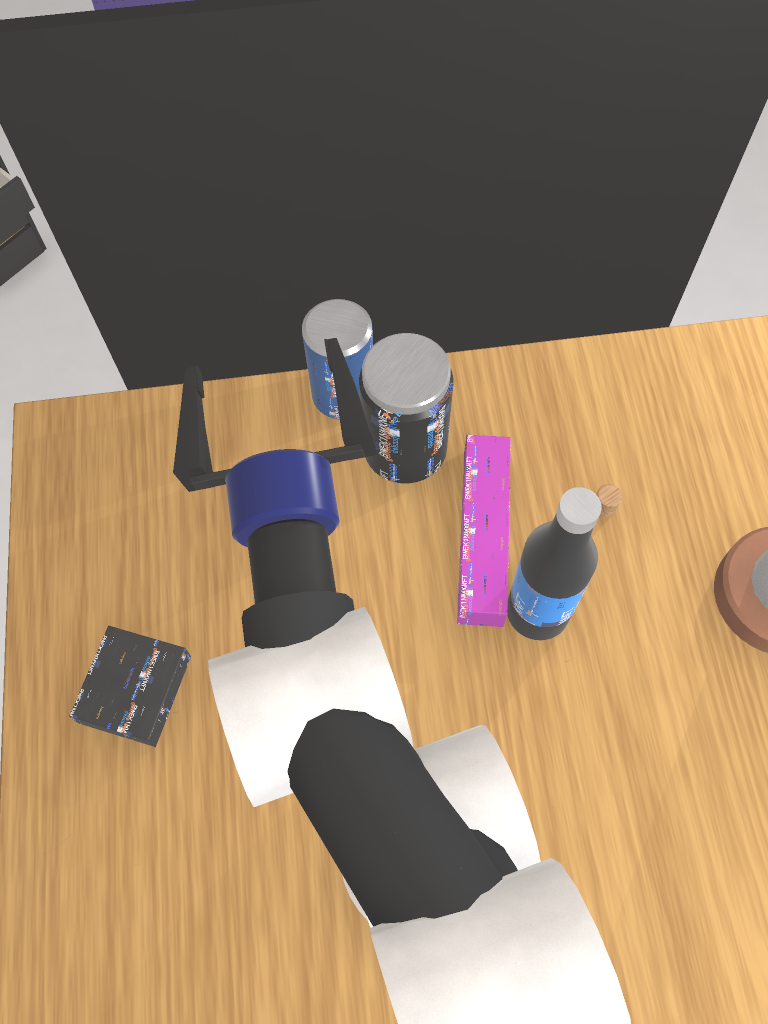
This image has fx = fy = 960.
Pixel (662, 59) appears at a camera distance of 45.4 inches.
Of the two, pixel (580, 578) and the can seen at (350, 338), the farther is the can seen at (350, 338).
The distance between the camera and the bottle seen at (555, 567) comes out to 29.6 inches.
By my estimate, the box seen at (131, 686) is 33.5 inches from the camera.
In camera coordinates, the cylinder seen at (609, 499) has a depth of 36.4 inches.
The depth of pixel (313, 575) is 26.7 inches.
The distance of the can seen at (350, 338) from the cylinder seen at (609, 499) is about 11.5 inches.
